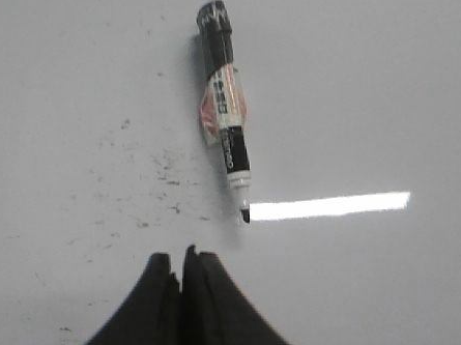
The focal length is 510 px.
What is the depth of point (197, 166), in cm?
33.5
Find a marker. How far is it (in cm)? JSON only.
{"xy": [223, 104], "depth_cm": 31.4}
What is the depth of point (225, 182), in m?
0.333
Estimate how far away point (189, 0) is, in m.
0.349
